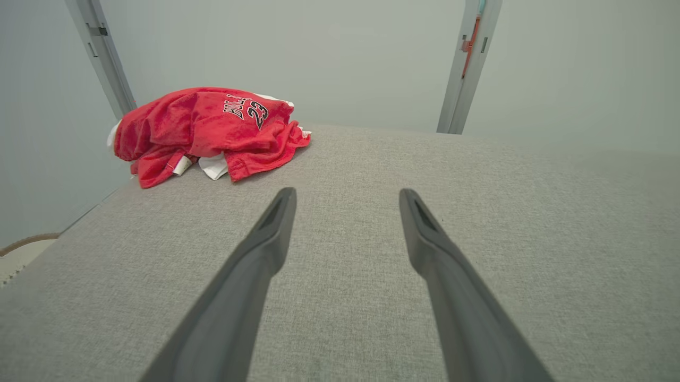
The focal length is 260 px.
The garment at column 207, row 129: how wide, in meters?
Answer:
That'd be about 0.12 meters.
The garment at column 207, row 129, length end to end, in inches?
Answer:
About 10 inches, I think.
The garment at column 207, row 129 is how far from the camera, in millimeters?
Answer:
The garment at column 207, row 129 sits about 306 millimeters away.
